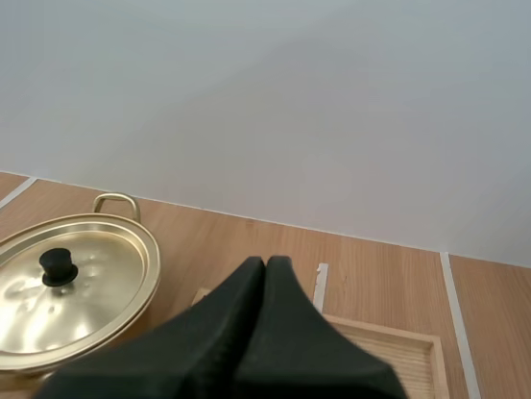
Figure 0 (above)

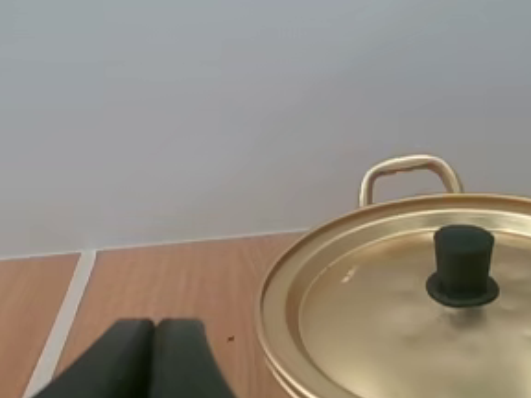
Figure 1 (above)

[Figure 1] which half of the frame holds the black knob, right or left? right
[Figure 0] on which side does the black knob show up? left
